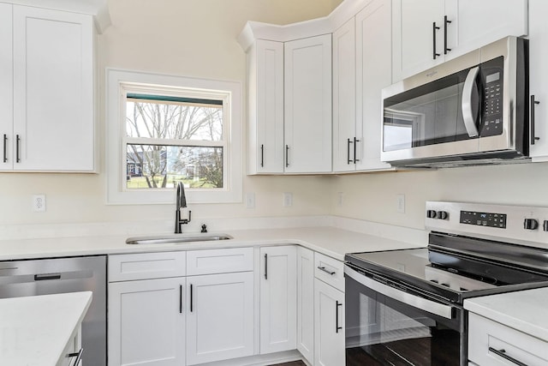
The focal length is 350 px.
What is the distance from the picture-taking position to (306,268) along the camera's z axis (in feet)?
7.75

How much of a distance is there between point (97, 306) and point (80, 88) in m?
1.37

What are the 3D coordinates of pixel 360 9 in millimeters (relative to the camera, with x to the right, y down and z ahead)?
(557, -1125, 2295)

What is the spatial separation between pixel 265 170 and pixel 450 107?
1.50m

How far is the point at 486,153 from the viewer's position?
1352 mm

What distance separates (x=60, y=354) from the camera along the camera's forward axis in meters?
0.80

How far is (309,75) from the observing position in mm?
2713

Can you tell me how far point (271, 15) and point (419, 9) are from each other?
5.51 feet

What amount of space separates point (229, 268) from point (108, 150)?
4.23ft

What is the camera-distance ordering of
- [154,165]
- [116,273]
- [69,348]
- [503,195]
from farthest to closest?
[154,165] → [116,273] → [503,195] → [69,348]

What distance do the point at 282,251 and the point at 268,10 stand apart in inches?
83.0

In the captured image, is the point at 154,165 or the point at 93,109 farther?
the point at 154,165

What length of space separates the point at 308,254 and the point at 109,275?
123 centimetres

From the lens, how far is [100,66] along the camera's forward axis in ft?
8.64

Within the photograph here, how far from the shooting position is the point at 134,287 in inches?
85.0

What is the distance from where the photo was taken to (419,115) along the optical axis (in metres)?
1.67

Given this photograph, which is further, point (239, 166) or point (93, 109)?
point (239, 166)

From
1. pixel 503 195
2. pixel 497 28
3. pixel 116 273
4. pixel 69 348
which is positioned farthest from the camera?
pixel 116 273

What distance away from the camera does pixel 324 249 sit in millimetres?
2088

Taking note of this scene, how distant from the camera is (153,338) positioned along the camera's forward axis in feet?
7.22

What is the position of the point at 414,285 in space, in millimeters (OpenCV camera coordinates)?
(543, 396, 1366)

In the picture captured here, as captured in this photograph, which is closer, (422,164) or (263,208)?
(422,164)

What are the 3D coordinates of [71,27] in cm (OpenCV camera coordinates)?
(-131, -101, 229)
